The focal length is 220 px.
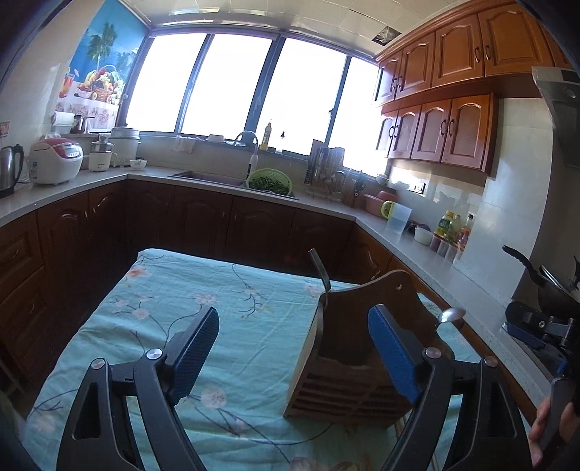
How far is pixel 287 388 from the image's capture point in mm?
222

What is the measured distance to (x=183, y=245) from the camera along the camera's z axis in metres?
1.194

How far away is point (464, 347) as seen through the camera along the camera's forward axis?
339 millimetres

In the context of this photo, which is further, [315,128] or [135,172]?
[315,128]

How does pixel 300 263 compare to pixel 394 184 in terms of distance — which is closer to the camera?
pixel 300 263

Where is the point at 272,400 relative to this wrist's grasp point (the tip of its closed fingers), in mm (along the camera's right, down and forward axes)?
(-21, 125, 72)

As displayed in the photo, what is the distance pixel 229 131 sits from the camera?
150.7 centimetres

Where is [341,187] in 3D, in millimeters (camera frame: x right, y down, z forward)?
(362, -466, 1630)

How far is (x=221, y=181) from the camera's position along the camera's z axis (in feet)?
4.598

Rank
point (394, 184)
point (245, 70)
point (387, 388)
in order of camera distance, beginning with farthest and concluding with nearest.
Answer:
point (394, 184)
point (245, 70)
point (387, 388)

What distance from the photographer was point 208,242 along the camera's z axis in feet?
3.972

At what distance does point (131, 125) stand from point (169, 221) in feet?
3.306

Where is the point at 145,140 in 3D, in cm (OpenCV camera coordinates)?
(-109.9, -81.5, 128.8)

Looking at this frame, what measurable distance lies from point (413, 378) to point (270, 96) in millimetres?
1863

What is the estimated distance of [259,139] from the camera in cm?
154.1

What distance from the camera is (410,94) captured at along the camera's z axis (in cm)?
102.7

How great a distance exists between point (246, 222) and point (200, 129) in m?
0.926

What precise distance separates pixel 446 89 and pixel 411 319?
4.131ft

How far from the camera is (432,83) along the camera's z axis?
81.1 centimetres

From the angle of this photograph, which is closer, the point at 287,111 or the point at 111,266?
the point at 111,266

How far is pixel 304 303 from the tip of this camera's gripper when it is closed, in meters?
0.272

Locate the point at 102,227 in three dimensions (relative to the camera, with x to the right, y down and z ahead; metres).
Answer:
(-0.972, -0.116, 0.858)

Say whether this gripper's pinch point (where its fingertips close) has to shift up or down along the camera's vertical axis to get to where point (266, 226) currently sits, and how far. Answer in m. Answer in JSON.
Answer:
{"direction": "up", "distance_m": 0.161}

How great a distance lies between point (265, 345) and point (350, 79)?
2033 millimetres

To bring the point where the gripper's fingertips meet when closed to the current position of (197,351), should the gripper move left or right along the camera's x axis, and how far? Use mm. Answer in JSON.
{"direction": "left", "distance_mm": 38}

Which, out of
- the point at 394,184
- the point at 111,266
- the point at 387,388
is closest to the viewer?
the point at 387,388

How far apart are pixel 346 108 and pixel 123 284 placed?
1.935m
